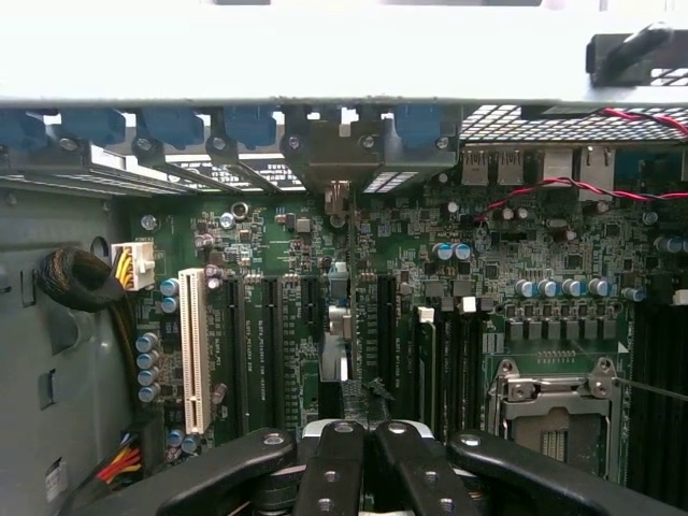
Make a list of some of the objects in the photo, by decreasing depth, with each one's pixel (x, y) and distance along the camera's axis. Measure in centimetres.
green motherboard: [513, 323]; 22.9 cm
black memory slot: [234, 352]; 22.9 cm
blue capacitor: [190, 443]; 22.7 cm
black memory slot: [386, 301]; 22.7 cm
black memory slot: [271, 287]; 22.7 cm
blue capacitor: [147, 393]; 22.4 cm
blue capacitor: [146, 377]; 22.4 cm
blue capacitor: [146, 342]; 22.4 cm
blue capacitor: [146, 360]; 22.4 cm
blue capacitor: [461, 251]; 22.1 cm
blue capacitor: [169, 304]; 22.1 cm
blue capacitor: [169, 287]; 22.1 cm
white PCI slot: [191, 282]; 21.5 cm
white power connector: [141, 268]; 20.9 cm
black cable bundle: [75, 278]; 17.0 cm
blue plastic clip: [416, 125]; 10.5 cm
blue plastic clip: [253, 126]; 10.4 cm
blue plastic clip: [102, 127]; 10.4 cm
blue plastic clip: [180, 128]; 10.4 cm

